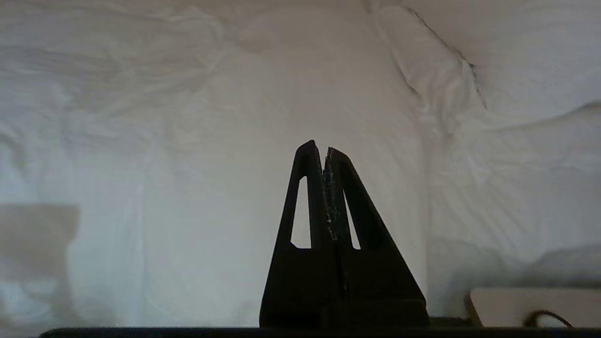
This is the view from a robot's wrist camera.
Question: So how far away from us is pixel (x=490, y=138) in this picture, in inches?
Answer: Approximately 19 in

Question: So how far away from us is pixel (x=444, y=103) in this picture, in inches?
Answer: Approximately 21 in

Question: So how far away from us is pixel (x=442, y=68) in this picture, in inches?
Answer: Approximately 23 in

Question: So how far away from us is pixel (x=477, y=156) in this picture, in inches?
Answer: Approximately 19 in

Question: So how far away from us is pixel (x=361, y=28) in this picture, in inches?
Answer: Approximately 26 in

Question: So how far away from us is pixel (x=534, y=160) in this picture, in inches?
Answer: Approximately 19 in

